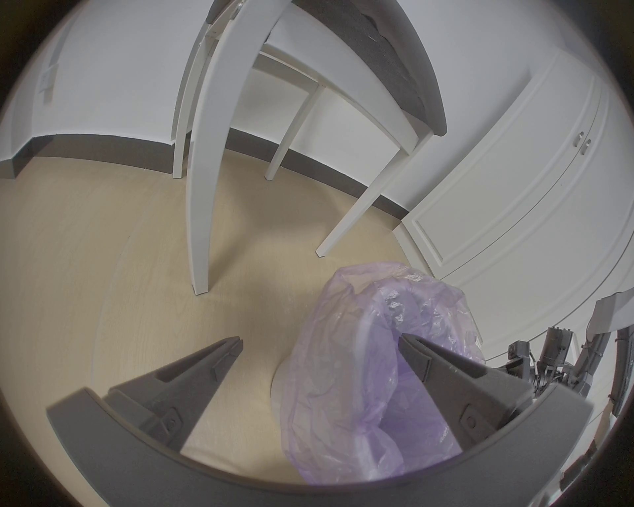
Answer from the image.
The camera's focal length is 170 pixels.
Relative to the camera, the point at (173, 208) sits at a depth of 33.5 cm.
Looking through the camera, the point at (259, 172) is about 61.2 cm away.
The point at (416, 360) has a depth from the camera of 7.1 cm.
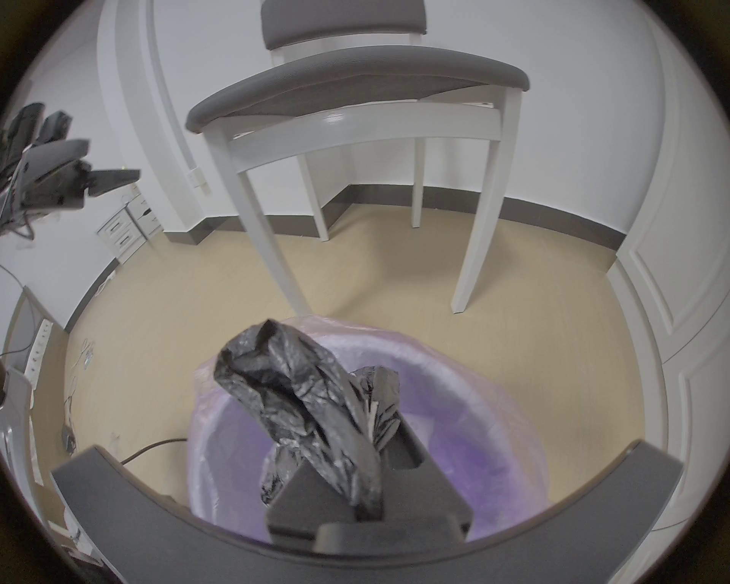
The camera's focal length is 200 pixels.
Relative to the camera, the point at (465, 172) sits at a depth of 59.4 cm.
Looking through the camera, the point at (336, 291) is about 51.8 cm away.
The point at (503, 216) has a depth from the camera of 64.6 cm.
